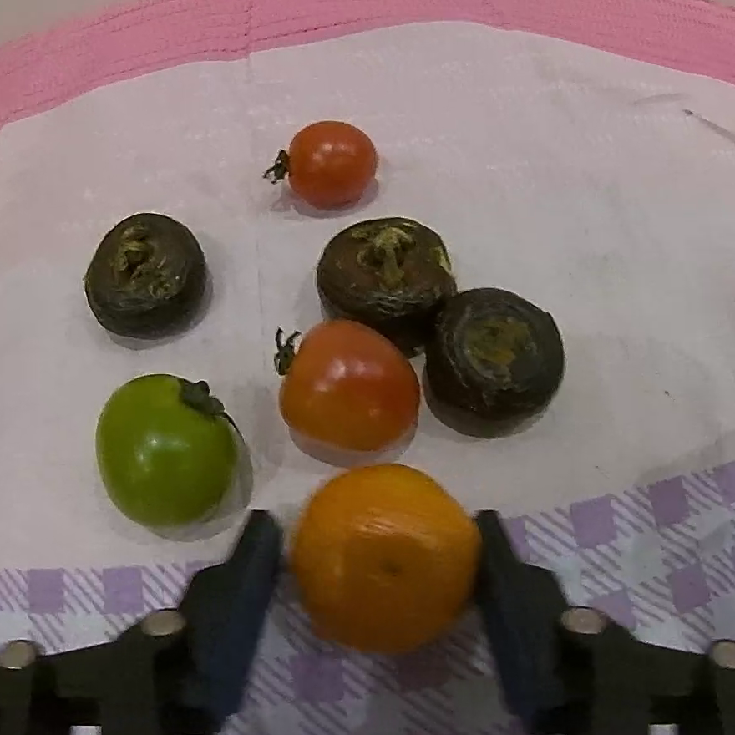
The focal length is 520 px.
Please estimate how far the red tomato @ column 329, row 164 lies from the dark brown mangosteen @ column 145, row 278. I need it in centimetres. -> 6.8
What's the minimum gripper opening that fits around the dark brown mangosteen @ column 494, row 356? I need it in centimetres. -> 3.5
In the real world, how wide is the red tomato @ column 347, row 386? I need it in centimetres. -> 3.3
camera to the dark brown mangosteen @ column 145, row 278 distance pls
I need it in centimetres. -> 13.7
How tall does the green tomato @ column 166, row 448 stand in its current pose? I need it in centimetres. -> 3.3
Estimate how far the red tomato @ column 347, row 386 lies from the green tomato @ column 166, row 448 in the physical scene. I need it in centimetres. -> 4.3
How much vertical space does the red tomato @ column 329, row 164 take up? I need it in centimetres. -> 2.5
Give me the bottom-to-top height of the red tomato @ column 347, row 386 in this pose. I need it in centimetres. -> 2.7
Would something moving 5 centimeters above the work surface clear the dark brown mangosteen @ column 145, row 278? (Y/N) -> Y
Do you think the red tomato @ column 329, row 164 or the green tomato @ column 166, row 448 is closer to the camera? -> green tomato
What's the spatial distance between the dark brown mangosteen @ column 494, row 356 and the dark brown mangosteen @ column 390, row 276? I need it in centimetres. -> 3.5
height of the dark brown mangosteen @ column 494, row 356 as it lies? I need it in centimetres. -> 2.1
